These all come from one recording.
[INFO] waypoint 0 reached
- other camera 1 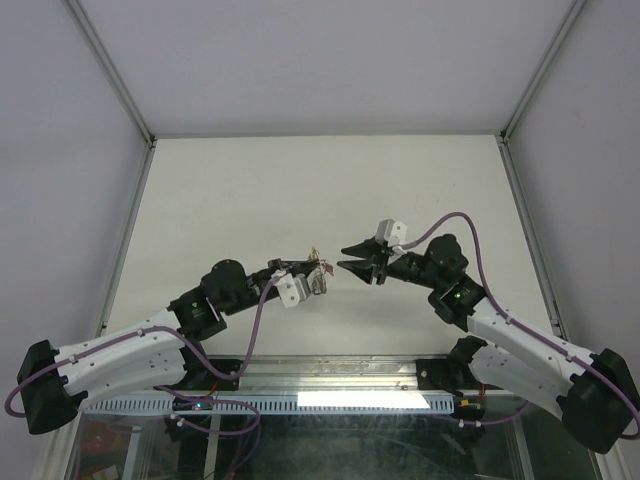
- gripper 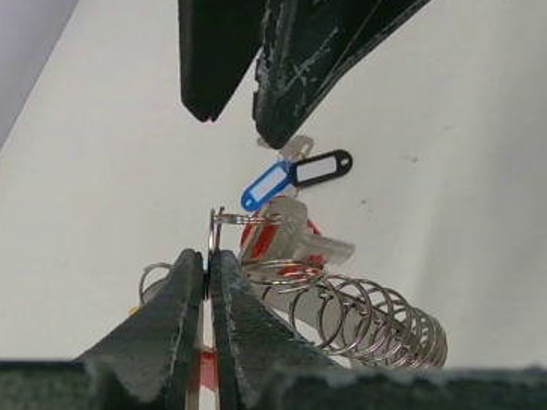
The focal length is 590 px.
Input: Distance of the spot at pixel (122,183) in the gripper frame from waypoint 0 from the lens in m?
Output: 0.538 m
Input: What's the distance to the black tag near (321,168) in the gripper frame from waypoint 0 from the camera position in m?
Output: 0.430 m
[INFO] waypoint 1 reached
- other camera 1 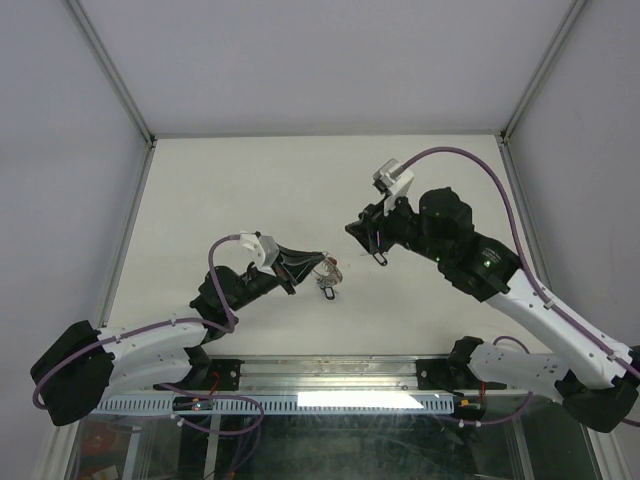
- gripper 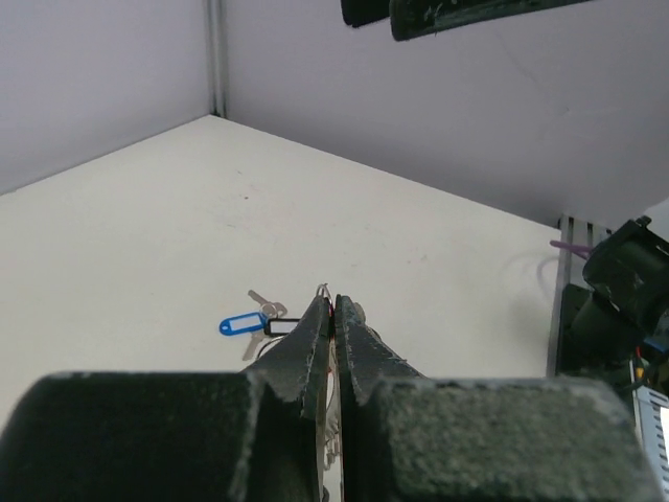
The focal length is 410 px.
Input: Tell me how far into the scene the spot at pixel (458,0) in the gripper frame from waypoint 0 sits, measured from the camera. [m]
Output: 0.450 m
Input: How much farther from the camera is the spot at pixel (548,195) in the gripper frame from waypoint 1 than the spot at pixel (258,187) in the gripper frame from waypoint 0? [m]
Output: 0.224 m
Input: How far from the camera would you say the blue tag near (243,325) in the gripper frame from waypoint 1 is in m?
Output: 0.418 m
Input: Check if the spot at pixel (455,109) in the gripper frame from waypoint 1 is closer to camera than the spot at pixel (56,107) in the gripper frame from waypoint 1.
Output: no
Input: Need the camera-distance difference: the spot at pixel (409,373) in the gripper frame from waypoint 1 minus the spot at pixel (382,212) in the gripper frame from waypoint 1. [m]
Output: -0.543 m
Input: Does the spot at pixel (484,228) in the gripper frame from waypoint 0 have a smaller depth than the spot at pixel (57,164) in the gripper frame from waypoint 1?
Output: yes
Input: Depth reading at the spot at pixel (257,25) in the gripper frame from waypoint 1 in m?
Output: 0.766 m
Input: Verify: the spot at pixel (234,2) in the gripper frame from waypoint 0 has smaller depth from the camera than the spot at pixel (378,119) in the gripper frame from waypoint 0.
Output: yes
